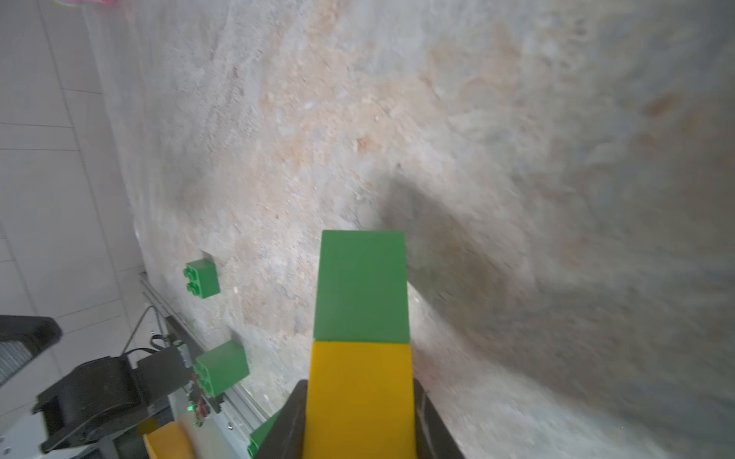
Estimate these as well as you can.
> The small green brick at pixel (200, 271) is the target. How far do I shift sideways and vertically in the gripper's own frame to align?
0.167 meters to the left / 0.060 meters down
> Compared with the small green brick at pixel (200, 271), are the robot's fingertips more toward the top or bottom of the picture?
bottom
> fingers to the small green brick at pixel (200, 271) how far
approx 0.242 meters
